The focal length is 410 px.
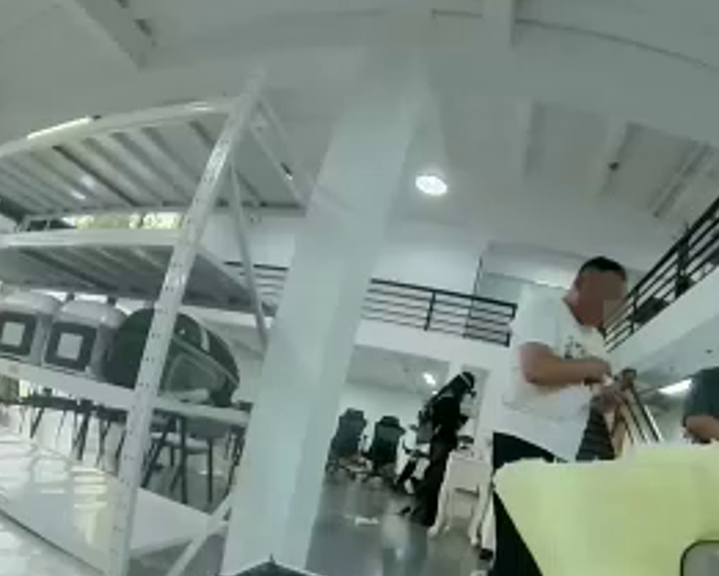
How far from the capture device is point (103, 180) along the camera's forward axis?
183.7 cm

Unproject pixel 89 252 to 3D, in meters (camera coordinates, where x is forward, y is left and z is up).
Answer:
(1.423, 0.933, 0.174)

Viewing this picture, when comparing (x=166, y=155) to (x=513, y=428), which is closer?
(x=513, y=428)

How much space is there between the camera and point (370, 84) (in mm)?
1800

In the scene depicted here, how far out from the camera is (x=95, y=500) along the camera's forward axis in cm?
124.8

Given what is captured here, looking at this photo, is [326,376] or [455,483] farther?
[455,483]

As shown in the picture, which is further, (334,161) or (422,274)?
(422,274)

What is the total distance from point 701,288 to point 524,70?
2880 mm

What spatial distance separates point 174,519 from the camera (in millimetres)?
1262

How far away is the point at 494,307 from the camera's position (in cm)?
631.7

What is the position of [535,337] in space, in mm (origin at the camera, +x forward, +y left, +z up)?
(1453, -642, -156)

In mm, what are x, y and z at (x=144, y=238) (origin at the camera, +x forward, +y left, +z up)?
(1166, 588, 160)

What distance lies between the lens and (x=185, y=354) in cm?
120.1

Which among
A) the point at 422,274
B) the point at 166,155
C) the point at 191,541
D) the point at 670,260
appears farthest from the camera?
the point at 422,274

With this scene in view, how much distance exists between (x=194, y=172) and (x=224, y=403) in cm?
92.6

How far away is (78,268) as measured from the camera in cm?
163.9

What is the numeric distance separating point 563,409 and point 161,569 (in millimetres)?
1779

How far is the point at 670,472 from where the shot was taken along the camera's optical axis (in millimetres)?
134

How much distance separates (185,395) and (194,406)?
86mm

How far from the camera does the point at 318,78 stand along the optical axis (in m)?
2.232

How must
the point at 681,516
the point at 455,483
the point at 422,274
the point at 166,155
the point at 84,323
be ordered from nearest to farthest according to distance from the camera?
the point at 681,516 → the point at 84,323 → the point at 166,155 → the point at 455,483 → the point at 422,274

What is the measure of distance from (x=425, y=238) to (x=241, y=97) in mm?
5806

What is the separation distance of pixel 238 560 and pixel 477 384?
3.400m
